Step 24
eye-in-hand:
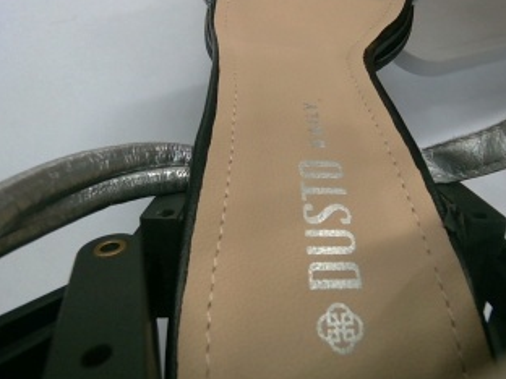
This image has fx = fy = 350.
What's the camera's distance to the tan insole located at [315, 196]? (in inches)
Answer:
Roughly 2.9in
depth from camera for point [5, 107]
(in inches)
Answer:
Roughly 7.7in
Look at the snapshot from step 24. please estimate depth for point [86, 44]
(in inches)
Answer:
Roughly 8.6in
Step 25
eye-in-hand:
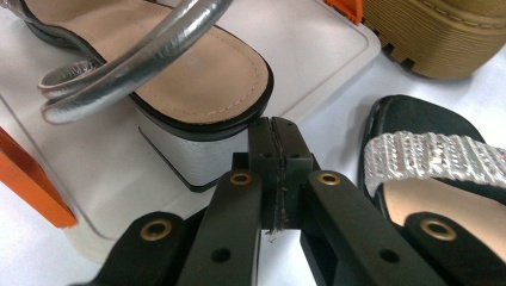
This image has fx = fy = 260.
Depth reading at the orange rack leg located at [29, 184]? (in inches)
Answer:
Roughly 3.9in
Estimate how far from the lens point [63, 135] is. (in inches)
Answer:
Roughly 5.3in
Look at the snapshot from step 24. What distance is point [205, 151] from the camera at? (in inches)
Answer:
Roughly 3.3in
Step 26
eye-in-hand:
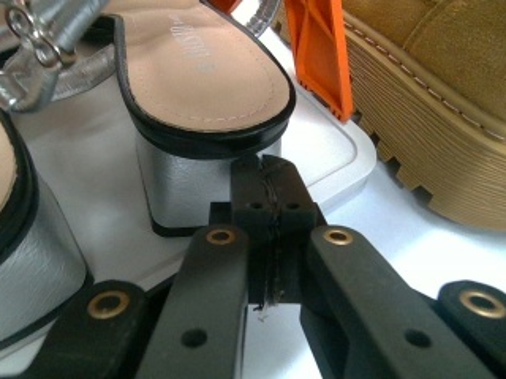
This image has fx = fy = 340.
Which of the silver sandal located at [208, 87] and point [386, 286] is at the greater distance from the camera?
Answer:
The silver sandal located at [208, 87]
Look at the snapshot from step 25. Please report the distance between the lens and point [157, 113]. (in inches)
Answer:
Roughly 3.6in
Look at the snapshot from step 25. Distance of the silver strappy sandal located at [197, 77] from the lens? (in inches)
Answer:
Roughly 3.9in
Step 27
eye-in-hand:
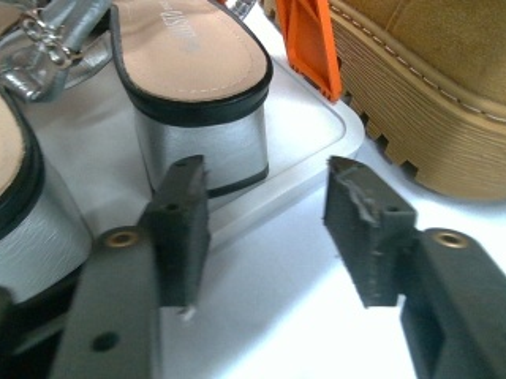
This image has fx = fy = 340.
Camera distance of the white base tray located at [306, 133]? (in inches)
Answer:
Roughly 6.8in
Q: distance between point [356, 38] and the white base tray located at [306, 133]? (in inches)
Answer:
Roughly 2.2in
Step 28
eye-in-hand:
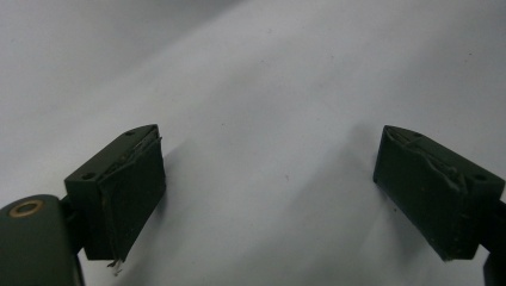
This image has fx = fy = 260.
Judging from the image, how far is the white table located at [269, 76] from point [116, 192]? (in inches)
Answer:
Roughly 3.3in
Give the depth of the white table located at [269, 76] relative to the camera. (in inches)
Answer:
Roughly 4.9in
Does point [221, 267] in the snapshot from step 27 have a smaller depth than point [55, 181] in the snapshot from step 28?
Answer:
No
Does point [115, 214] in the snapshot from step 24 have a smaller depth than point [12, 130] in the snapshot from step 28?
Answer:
No
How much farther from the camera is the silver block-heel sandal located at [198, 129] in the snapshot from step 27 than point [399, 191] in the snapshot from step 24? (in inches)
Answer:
1.4in
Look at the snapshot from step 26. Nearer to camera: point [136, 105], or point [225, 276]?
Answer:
Point [225, 276]
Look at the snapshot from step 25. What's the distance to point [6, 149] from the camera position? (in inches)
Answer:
Roughly 3.9in
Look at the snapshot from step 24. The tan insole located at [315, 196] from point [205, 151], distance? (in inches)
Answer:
Roughly 1.1in
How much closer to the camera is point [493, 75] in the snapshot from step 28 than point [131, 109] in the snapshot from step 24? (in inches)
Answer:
2.7in
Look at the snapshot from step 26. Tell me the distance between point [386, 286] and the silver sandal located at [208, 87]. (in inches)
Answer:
Roughly 2.6in
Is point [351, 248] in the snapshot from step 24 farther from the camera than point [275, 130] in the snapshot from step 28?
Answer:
No
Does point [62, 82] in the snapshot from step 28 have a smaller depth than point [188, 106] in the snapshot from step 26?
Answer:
No
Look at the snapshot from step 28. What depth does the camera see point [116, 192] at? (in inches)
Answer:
Roughly 2.5in
